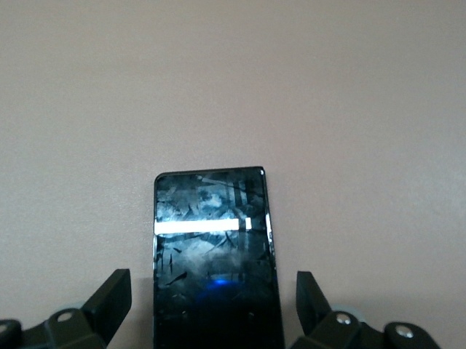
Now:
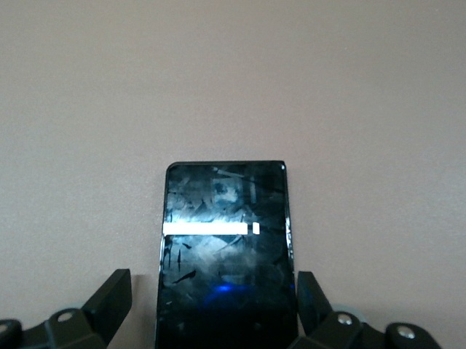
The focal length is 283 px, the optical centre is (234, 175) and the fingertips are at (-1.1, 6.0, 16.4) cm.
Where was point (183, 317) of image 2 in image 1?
[178, 315]
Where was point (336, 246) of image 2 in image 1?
[311, 242]
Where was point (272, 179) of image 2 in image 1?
[253, 185]
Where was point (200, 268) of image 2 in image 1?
[191, 270]
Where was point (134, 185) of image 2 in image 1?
[121, 196]
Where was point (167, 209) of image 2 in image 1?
[157, 217]
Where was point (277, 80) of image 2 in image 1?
[252, 89]
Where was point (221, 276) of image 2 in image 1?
[210, 276]
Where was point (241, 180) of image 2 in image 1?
[224, 187]
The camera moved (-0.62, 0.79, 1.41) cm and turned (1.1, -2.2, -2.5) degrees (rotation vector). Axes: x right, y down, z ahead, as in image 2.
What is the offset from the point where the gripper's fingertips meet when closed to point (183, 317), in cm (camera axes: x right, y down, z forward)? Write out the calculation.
In image 1: (178, 315)
Lens distortion: small
Corrected for the turn = (178, 315) rotated by (-1.1, 2.2, 2.5) degrees = (183, 318)
Shift in y = 318 − 317 = 1 px, too small to triangulate
Estimated depth ≈ 14.5 cm
Right of the camera = (x − centre x) × depth / focal length = (183 − 234) × 14.5 / 283 = -2.6 cm
Down from the camera = (y − centre y) × depth / focal length = (317 − 175) × 14.5 / 283 = 7.3 cm
From the fingertips = (right, down, depth) − fingertips = (-2.6, 7.3, 14.5) − (-1.1, 6.0, 16.4) = (-1.5, 1.3, -1.9) cm
Between the fingers? maybe
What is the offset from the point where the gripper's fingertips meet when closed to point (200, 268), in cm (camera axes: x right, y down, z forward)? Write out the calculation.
In image 1: (191, 270)
Lens distortion: small
Corrected for the turn = (191, 270) rotated by (-1.1, 2.2, 2.5) degrees = (198, 274)
Shift in y = 274 − 268 = 6 px, too small to triangulate
Estimated depth ≈ 15.2 cm
Right of the camera = (x − centre x) × depth / focal length = (200 − 234) × 15.2 / 283 = -1.8 cm
Down from the camera = (y − centre y) × depth / focal length = (268 − 175) × 15.2 / 283 = 5.0 cm
From the fingertips = (right, down, depth) − fingertips = (-1.8, 5.0, 15.2) − (-1.1, 6.0, 16.4) = (-0.7, -1.0, -1.2) cm
Between the fingers? maybe
